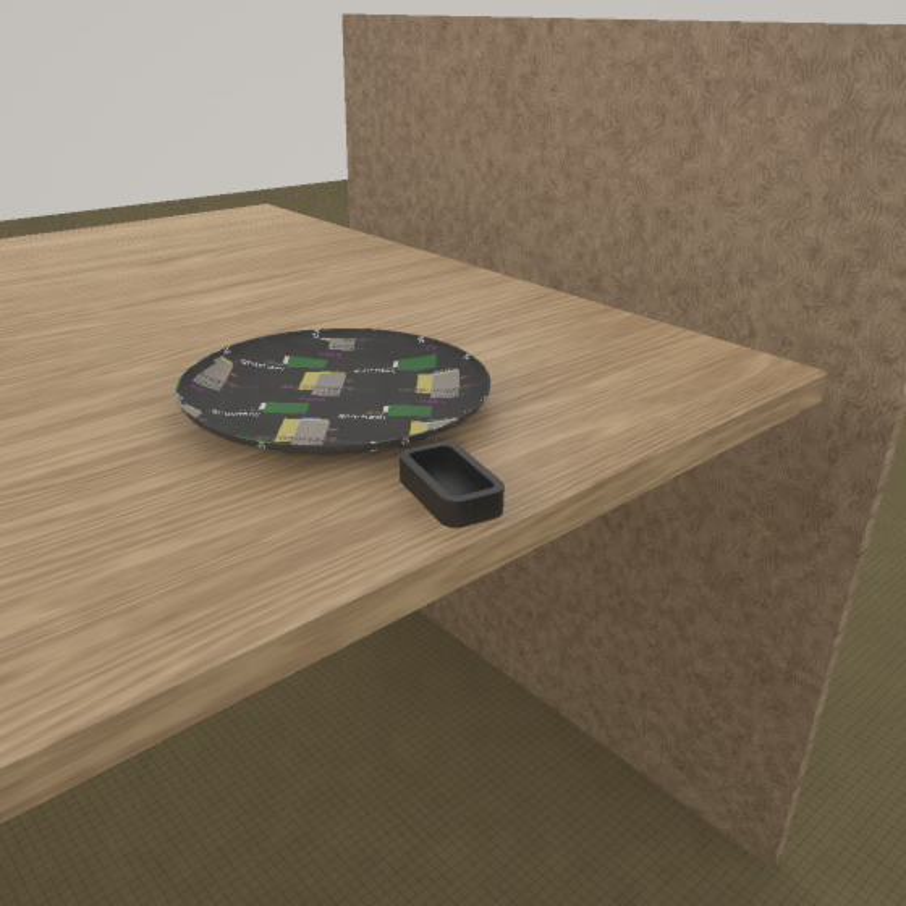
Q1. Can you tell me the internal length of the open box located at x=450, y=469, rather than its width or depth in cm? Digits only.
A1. 6.1

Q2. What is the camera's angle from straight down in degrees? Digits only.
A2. 63

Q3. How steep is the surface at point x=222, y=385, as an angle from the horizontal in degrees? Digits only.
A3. 15

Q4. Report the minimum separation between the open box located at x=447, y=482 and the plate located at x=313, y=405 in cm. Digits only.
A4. 1.0

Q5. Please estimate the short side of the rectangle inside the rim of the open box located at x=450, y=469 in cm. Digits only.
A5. 2.9

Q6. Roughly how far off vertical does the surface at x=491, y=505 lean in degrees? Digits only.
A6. 0

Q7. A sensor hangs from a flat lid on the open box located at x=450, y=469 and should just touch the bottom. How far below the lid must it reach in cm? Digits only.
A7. 1.2

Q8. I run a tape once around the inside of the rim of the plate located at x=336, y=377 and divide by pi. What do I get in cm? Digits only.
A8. 22.4

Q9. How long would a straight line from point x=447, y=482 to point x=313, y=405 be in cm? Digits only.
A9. 15.4

